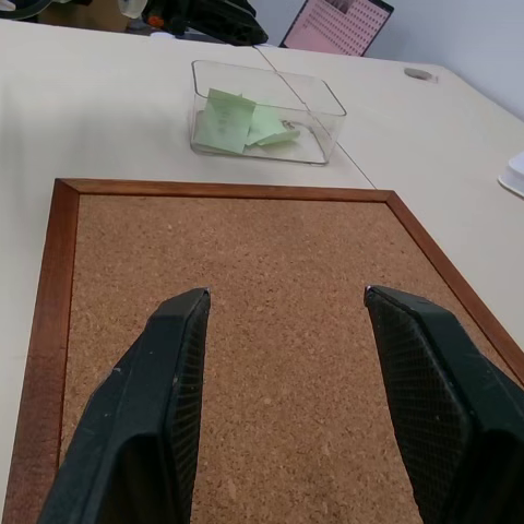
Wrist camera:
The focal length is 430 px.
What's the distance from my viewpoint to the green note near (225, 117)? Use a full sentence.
Along the camera's viewing axis, the green note near (225, 117) is 39 cm out.
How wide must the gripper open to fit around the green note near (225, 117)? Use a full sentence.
In reality, the green note near (225, 117) is 5 cm wide.
